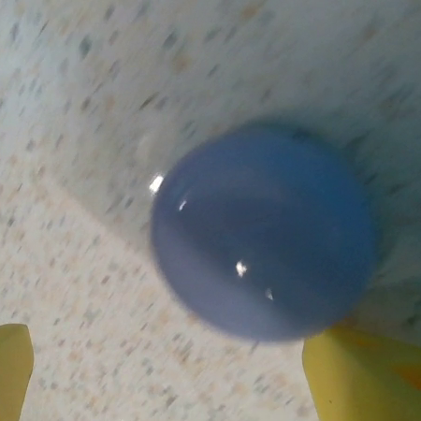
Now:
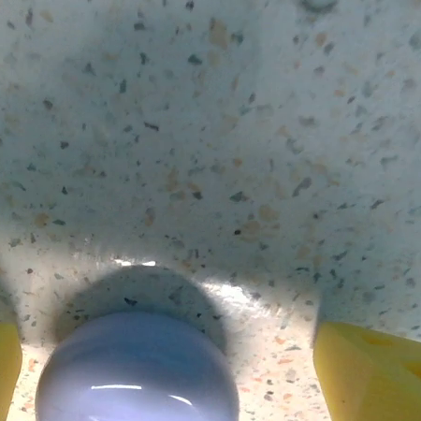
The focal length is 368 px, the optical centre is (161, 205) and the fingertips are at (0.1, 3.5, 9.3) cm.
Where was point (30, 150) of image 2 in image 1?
out of view
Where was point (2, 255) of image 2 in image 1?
[194, 47]
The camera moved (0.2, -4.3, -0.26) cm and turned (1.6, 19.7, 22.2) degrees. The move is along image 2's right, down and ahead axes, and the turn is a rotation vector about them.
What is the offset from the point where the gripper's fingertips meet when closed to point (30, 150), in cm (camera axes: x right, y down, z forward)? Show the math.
Same point in image 1: out of view, so can't triangulate
Depth by eye ≈ 7.8 cm
Right of the camera = (x - centre x) × depth / focal length = (30 - 161) × 7.8 / 368 = -2.8 cm
Down from the camera = (y - centre y) × depth / focal length = (150 - 205) × 7.8 / 368 = -1.2 cm
From the fingertips = (right, down, depth) - fingertips = (-2.8, -1.2, 7.8) - (0.1, 3.5, 9.3) = (-2.9, -4.7, -1.5) cm
Between the fingers? no
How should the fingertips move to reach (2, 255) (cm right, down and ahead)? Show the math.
Same point in image 1: (194, 47)
Lens distortion: small
Without the rotation = (194, 47) rotated by (-1.6, -19.7, -22.2) degrees = (4, 75)
Shift in y = 75 - 255 = -180 px
Pixels from centre = 75 - 205 = -130 px
Depth = (focal length × move down - pixels from centre × move ahead) / shift = (368 × (-4.3) - (-130) × (-0.26)) / (-180) = (-1582.4 - 33.8) / (-180) = -1616.2 / (-180) = 9.0 cm
Right of the camera = (x - centre x) × depth / focal length = (2 - 161) × 9.0 / 368 = -3.9 cm
Down from the camera = (y - centre y) × depth / focal length = (255 - 205) × 9.0 / 368 = 1.2 cm
From the fingertips = (right, down, depth) - fingertips = (-3.9, 1.2, 9.0) - (0.1, 3.5, 9.3) = (-4.0, -2.3, -0.3) cm
Between the fingers? no
